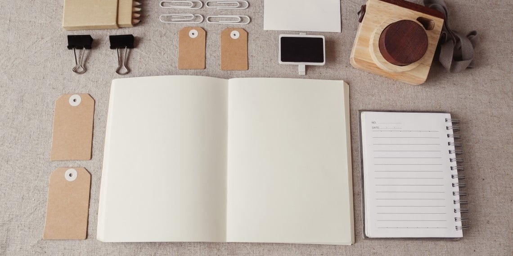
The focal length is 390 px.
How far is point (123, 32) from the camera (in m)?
0.503
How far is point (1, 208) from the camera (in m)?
0.460
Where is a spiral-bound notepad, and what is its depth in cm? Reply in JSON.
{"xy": [411, 175], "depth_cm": 46.4}
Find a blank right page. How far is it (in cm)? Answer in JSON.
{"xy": [289, 161], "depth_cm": 45.6}
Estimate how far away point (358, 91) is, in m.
0.490
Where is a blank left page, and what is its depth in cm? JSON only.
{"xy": [165, 160], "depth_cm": 44.6}
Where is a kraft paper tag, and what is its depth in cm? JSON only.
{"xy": [68, 204], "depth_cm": 45.7}
